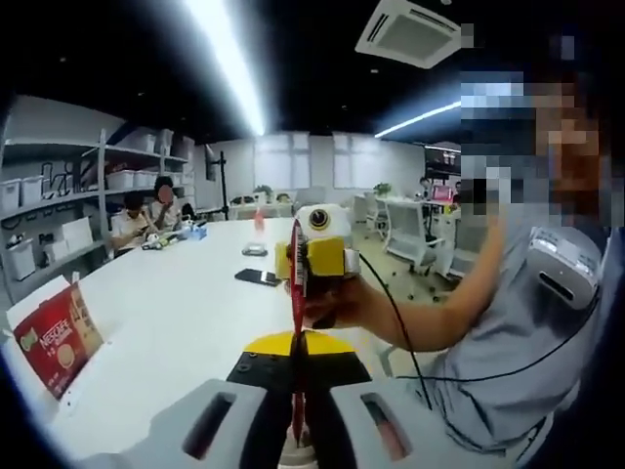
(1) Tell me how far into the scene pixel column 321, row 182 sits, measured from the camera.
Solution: From the lens, pixel column 321, row 182 is about 516.0 cm away.
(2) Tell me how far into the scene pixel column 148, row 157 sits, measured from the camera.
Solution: From the lens, pixel column 148, row 157 is about 241.7 cm away.
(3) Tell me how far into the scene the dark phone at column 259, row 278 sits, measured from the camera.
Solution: From the lens, the dark phone at column 259, row 278 is about 66.9 cm away.
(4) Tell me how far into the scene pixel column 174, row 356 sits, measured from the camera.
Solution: From the lens, pixel column 174, row 356 is about 30.2 cm away.
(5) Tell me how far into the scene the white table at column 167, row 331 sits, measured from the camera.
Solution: From the lens, the white table at column 167, row 331 is about 37.1 cm away.
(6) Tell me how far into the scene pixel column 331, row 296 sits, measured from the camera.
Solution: From the lens, pixel column 331, row 296 is about 23.3 cm away.
